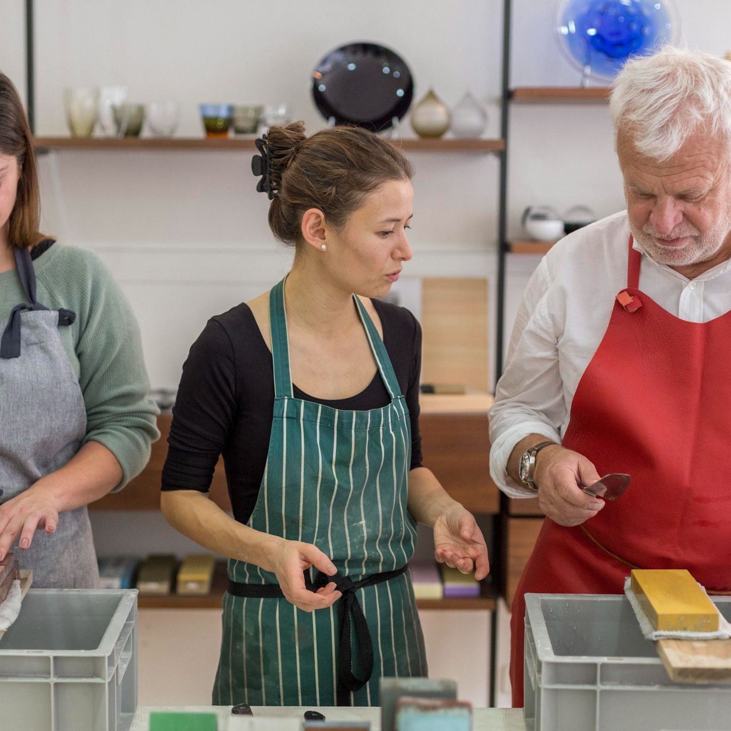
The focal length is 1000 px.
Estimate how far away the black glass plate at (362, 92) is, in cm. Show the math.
Opposite edges: (312, 87), (413, 87)
True size ≈ 31.1 cm
Size in pixels = 413 - 312 = 101 px
Distance = focal length × true size / size in pixels = 1000 × 31.1 / 101 = 307.9 cm
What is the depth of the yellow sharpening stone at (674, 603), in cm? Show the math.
Opposite edges: (632, 570), (717, 629)
True size ≈ 12.0 cm
Size in pixels = √((717 - 632)² + (629 - 570)²) = 103 px
Distance = focal length × true size / size in pixels = 1000 × 12.0 / 103 = 116.5 cm
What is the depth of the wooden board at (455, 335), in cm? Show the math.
Opposite edges: (455, 277), (455, 385)
True size ≈ 36.4 cm
Size in pixels = 385 - 277 = 108 px
Distance = focal length × true size / size in pixels = 1000 × 36.4 / 108 = 337.0 cm
